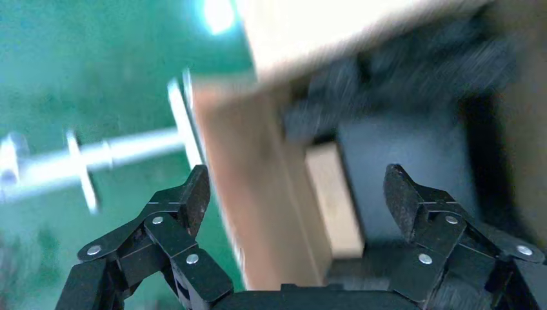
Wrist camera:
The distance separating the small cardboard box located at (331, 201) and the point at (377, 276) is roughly 12.1 cm.
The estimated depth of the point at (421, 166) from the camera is 40.1 cm.
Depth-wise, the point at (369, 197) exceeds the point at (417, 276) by 36.5 cm.
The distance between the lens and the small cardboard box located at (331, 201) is 43.3 cm.
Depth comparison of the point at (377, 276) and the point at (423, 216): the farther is the point at (377, 276).
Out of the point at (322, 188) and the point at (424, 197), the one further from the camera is the point at (322, 188).
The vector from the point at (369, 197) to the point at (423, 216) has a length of 33.8 cm.
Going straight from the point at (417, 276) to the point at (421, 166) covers 36.6 cm.
